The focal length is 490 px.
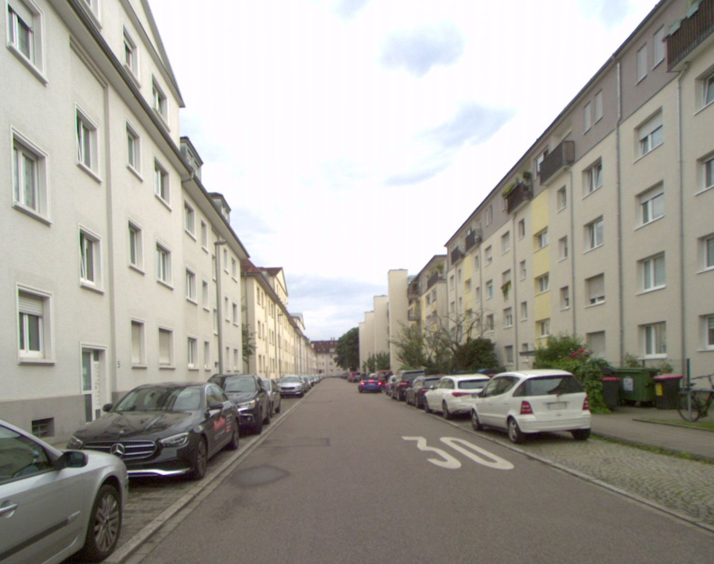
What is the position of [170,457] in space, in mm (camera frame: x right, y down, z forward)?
(-2571, 2365, 6208)

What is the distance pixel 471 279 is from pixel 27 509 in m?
45.8

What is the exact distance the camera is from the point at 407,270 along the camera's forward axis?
72728mm

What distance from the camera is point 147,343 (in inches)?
625

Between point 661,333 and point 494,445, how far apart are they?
13.5 metres

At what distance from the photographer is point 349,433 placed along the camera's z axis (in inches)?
511

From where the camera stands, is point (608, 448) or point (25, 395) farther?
point (608, 448)

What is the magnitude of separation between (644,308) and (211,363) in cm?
2020

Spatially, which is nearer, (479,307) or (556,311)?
(556,311)

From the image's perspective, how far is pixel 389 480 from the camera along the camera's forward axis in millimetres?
7089

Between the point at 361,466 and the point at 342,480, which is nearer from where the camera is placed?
the point at 342,480

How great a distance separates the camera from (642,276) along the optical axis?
21590 mm

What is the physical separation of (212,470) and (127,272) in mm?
8897

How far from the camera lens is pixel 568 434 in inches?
395

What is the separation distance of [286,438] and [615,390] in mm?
10227

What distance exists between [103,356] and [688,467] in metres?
13.5

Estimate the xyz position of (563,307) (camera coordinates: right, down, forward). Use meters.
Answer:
(11.50, 1.59, 28.29)

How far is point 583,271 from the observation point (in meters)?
26.2

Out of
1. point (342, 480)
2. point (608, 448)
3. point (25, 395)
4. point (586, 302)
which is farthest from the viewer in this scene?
point (586, 302)

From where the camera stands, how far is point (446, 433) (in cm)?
1338

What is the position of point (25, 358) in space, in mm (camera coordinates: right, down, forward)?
(-6922, 1564, 9692)

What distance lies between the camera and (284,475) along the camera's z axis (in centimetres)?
756

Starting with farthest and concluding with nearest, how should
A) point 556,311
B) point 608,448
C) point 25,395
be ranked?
1. point 556,311
2. point 608,448
3. point 25,395
